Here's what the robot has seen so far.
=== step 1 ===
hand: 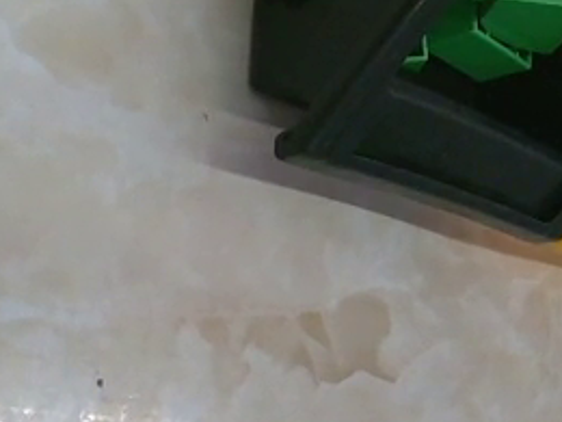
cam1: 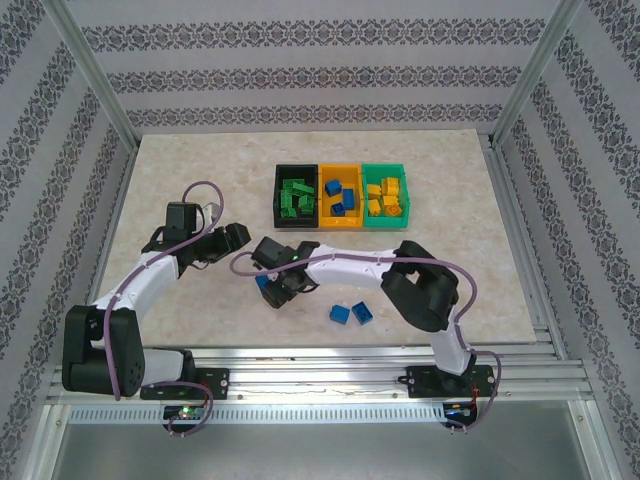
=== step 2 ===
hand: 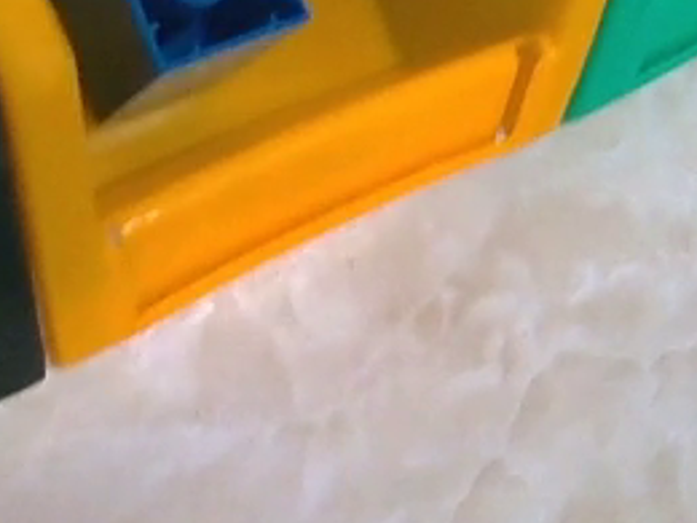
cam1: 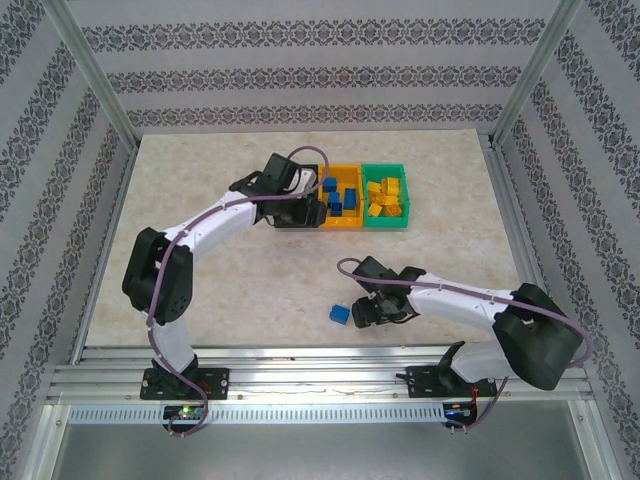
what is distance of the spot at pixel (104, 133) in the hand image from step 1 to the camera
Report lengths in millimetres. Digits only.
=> 202
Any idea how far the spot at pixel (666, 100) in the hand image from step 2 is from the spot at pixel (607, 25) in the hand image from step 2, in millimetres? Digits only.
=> 83
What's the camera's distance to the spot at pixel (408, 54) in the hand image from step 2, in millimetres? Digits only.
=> 245
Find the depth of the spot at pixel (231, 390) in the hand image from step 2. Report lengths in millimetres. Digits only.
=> 224
